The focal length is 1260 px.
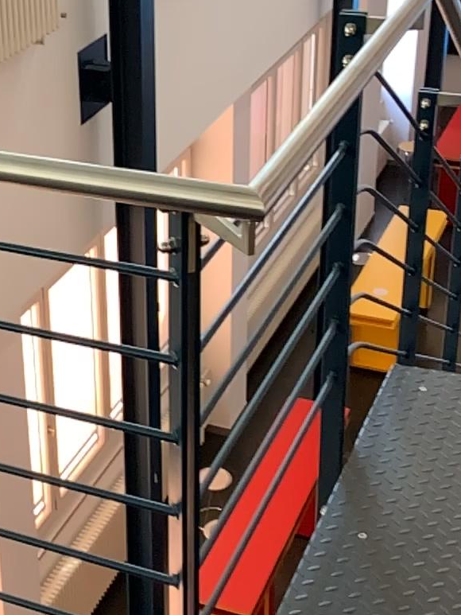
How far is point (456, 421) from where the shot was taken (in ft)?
9.45

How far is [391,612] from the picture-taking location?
2335 millimetres

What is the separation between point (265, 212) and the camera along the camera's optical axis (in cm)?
165

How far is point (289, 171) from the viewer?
1.68m

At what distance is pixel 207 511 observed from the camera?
6.79 ft

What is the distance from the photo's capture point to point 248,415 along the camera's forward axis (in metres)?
2.13

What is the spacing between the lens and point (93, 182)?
1.59 metres

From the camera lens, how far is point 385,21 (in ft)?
7.65

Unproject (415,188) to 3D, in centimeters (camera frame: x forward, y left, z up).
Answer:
(349, -50, 33)

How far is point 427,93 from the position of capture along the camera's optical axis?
3.43 metres
